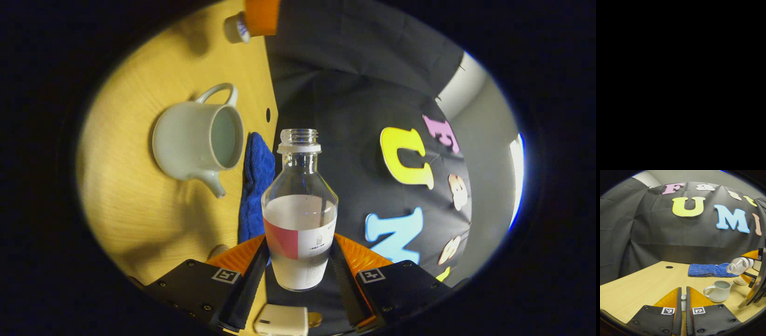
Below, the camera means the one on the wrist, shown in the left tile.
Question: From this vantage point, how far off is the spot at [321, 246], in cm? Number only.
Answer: 9.8

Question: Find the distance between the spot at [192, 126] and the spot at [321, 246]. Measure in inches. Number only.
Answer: 5.0

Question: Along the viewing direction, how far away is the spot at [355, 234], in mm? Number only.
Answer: 439

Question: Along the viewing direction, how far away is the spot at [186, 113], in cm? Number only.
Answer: 6.7

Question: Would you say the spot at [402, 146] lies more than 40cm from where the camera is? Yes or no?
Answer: yes

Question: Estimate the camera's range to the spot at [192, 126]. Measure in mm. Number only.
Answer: 67

